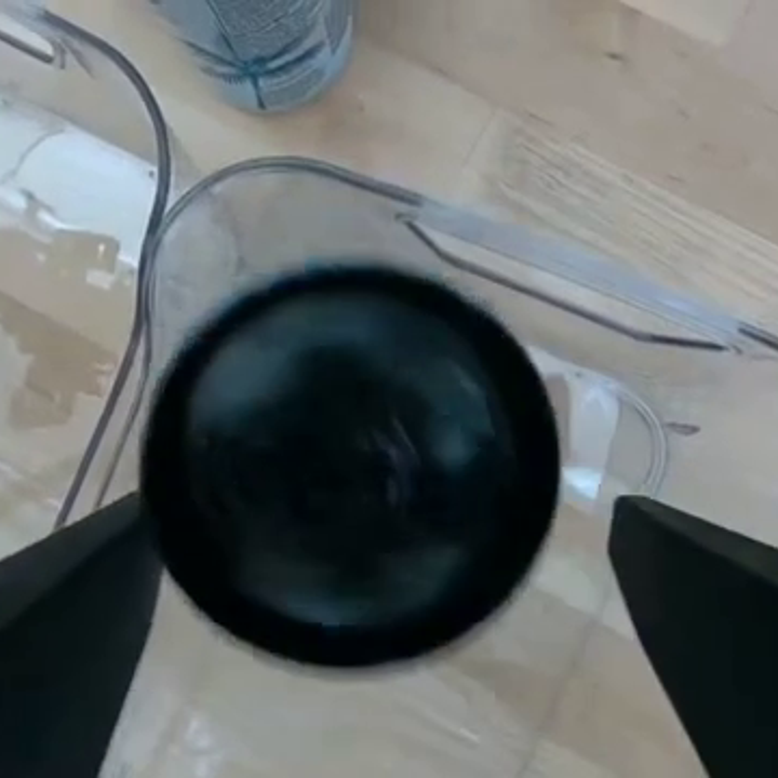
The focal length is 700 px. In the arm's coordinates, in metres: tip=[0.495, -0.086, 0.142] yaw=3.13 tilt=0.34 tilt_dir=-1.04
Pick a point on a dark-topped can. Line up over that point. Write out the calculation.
Dark-topped can: pixel (355, 463)
Going straight down, the gripper lands at: (392, 512)
Gap right in the picture: about -0.005 m
Gap up in the picture: about 0.010 m
Picture right, in the arm's axes = (cos(yaw), sin(yaw)) = (cos(3.13), sin(3.13)) = (-1.000, 0.012)
Picture up, in the arm's axes = (-sin(yaw), cos(yaw)) = (-0.012, -1.000)
Move = gap right * picture right + gap up * picture up = -0.005 * (-1.000, 0.012) + 0.010 * (-0.012, -1.000) = (0.005, -0.010) m
New position = tip + move = (0.495, -0.086) + (0.005, -0.010) = (0.500, -0.096) m
Distance to move = sqrt(0.005^2 + (-0.010)^2) = 0.011 m
Lined up to begin with (within 0.02 m)? 0.011 < 0.02, so yes
